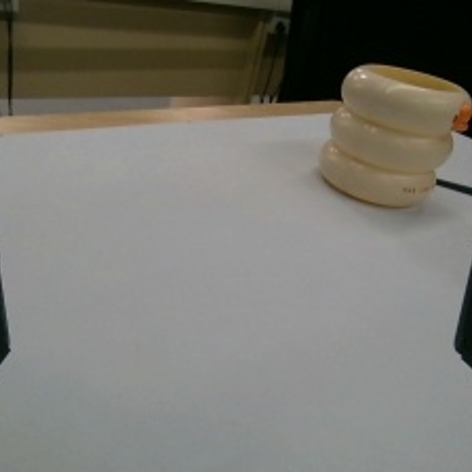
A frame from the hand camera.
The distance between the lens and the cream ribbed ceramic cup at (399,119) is 35.1 cm.
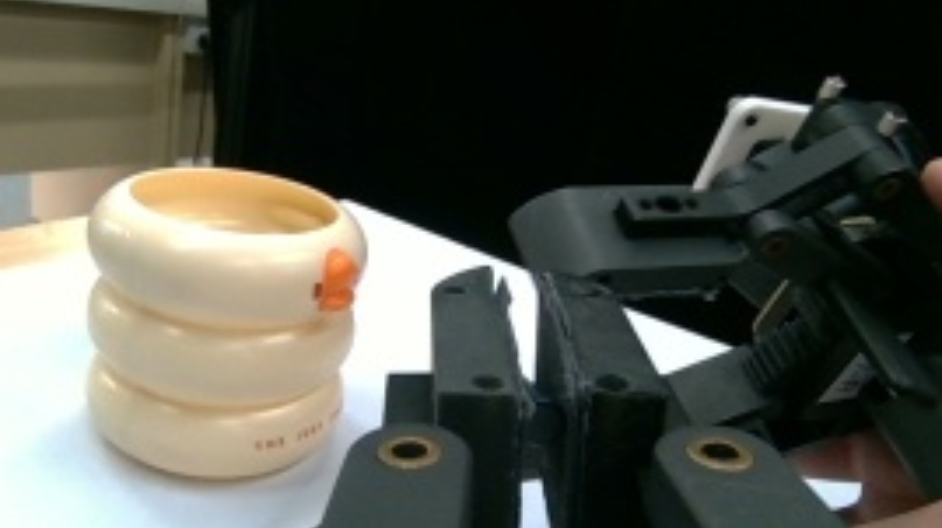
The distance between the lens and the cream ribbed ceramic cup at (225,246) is 25.2 cm.
